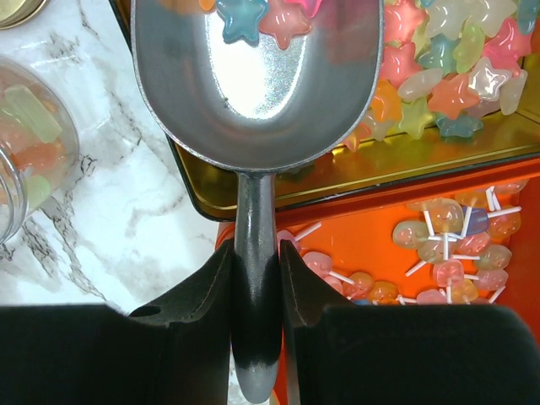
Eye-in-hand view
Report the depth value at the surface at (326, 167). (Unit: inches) 6.6 in
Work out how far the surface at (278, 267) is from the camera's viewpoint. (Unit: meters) 0.119 m
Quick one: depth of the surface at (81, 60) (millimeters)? 161 mm
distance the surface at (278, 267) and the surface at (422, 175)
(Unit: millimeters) 75 mm
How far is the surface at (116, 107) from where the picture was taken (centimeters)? 17.4 cm
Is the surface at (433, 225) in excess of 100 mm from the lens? yes
